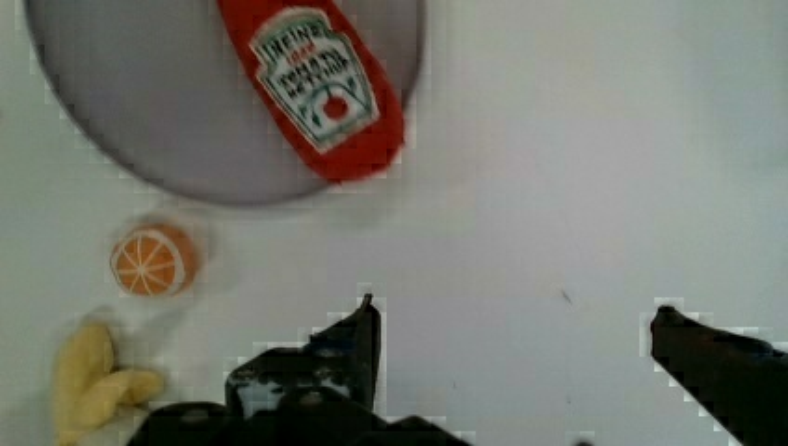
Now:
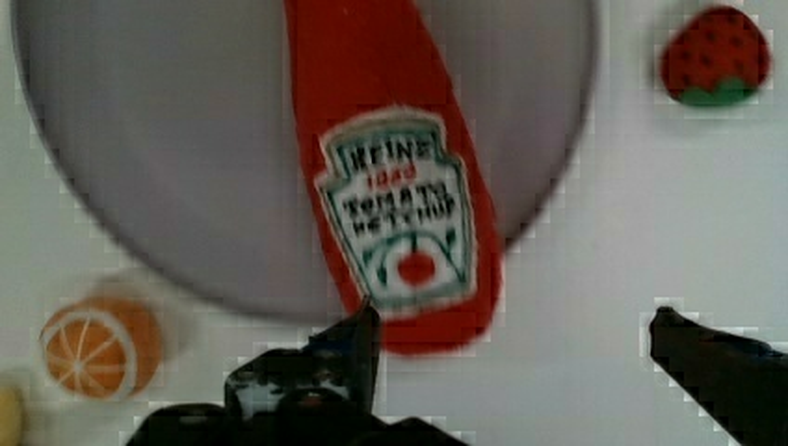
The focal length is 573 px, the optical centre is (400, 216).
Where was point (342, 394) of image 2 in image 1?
on the gripper
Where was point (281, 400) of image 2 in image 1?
on the gripper
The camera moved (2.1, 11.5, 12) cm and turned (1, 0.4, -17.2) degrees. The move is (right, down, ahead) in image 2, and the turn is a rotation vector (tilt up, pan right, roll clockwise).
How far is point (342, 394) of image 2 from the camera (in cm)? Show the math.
Match in image 1: it moves with the camera, so can't triangulate
Estimated depth ≈ 10.4 cm
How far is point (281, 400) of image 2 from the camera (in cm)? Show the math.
Match in image 1: it moves with the camera, so can't triangulate
Estimated depth ≈ 10.4 cm
